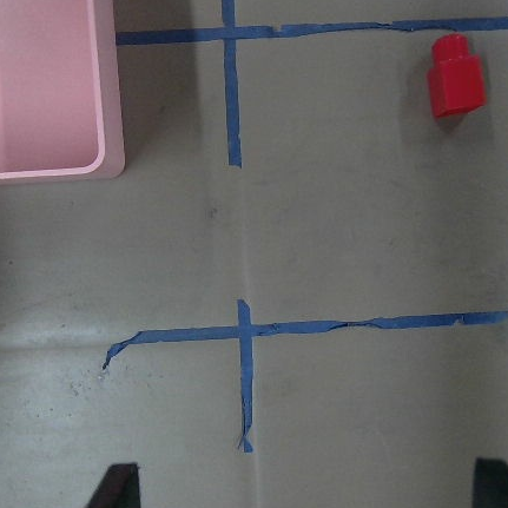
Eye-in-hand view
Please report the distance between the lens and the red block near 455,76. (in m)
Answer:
0.411 m
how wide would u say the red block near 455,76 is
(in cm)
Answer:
4.0 cm
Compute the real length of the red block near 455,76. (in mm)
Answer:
61 mm
